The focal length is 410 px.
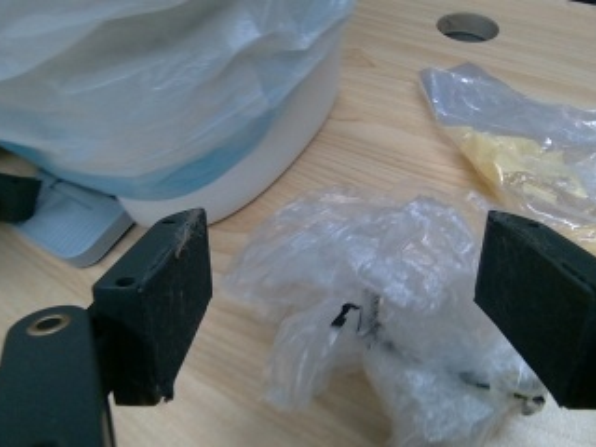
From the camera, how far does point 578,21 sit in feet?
1.063

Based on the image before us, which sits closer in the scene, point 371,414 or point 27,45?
point 27,45

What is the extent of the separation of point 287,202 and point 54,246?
116 mm

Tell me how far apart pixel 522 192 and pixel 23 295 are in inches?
9.55

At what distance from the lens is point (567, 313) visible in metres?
0.069

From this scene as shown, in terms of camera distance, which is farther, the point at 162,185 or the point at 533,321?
the point at 162,185

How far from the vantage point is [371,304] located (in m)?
0.135

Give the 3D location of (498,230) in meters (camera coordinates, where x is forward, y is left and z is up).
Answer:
(0.091, -0.046, -0.001)

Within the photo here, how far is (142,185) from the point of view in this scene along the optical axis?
172 millimetres

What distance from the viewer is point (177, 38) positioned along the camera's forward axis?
12.7 cm

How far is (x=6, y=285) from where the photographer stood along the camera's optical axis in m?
0.198

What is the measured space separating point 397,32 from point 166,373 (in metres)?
0.328

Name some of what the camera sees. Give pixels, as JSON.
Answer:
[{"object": "crumpled wrapper", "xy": [382, 280]}]

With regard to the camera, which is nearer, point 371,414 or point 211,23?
point 211,23

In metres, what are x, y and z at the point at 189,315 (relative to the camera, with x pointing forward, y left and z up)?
(0.087, 0.023, -0.020)

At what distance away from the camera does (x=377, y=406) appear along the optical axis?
0.511 ft

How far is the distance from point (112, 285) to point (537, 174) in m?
0.204

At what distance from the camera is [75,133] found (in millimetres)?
140
